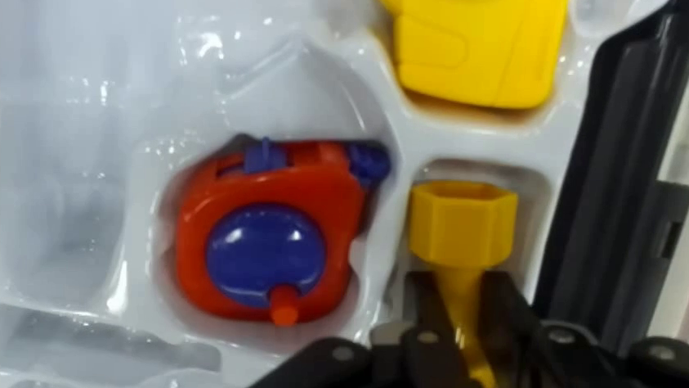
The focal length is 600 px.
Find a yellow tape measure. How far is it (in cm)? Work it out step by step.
Pixel: (476, 50)
Edge pixels: (393, 27), (563, 27)
Apparent span = 563 - 393 = 170 px
True span: about 3.8 cm
Distance from the camera = focal length * true span / apparent span = 600 * 3.8 / 170 = 13.4 cm
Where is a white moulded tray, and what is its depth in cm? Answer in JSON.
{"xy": [68, 214], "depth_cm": 17.6}
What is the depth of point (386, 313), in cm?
16.3
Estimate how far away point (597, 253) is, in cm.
15.9
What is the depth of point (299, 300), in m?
0.163
